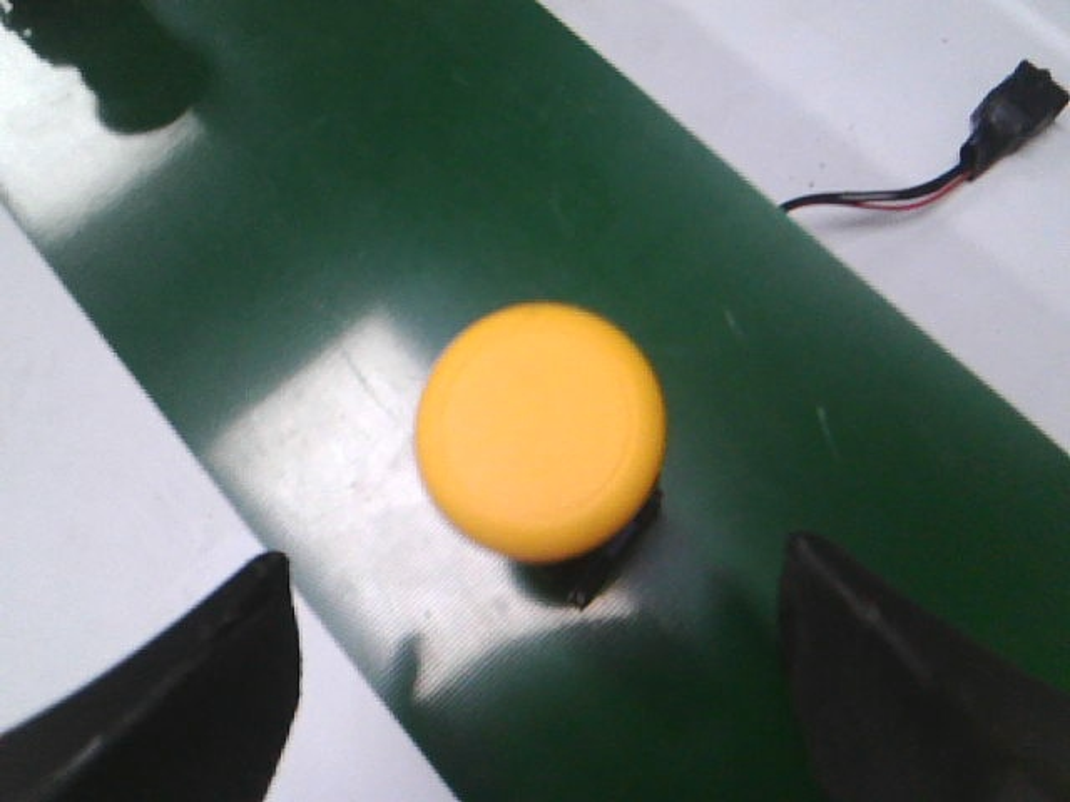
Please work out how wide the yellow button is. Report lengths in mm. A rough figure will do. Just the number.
38
